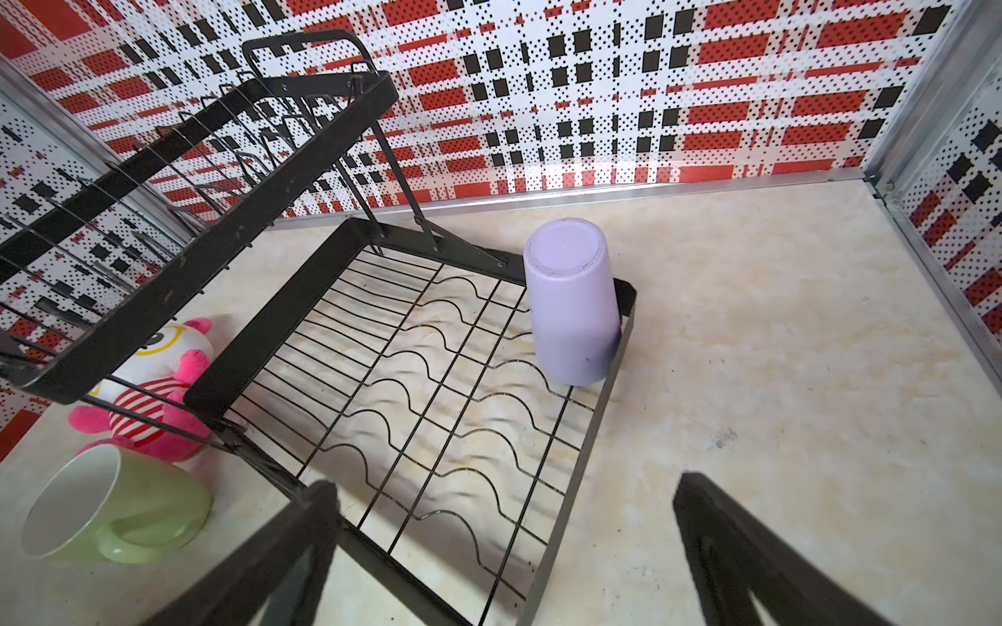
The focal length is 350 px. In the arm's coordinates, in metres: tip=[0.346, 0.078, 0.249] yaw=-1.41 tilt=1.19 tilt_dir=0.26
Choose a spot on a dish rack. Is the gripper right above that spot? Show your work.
Dish rack: pixel (217, 239)
Spot straight below the gripper: (573, 589)
Offset right in the picture ≈ -0.163 m
Offset up in the picture ≈ 0.130 m
Picture right, in the arm's axes = (cos(yaw), sin(yaw)) = (cos(-1.41), sin(-1.41)) = (0.160, -0.987)
Picture up, in the arm's axes = (-sin(yaw), cos(yaw)) = (0.987, 0.160)
Move = offset right · picture right + offset up · picture up = -0.163 · (0.160, -0.987) + 0.130 · (0.987, 0.160) = (0.102, 0.182) m
Goal = tip + move = (0.346, 0.078) + (0.102, 0.182) = (0.448, 0.260) m
Distance to move = √(0.102² + 0.182²) = 0.209 m
Lined up (within 0.02 m)? 0.209 ≥ 0.02, so no
